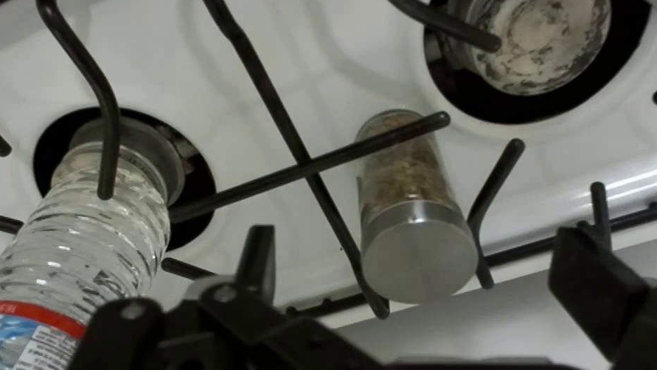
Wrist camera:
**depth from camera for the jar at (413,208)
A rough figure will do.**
0.19 m

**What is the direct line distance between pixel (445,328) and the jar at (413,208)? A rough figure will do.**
0.18 m

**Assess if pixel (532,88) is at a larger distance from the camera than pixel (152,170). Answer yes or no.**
No

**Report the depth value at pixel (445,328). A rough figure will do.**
0.35 m

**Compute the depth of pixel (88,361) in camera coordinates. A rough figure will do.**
0.09 m

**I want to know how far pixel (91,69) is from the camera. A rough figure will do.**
0.19 m

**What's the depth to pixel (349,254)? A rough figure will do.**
0.25 m

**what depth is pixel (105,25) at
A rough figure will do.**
0.23 m

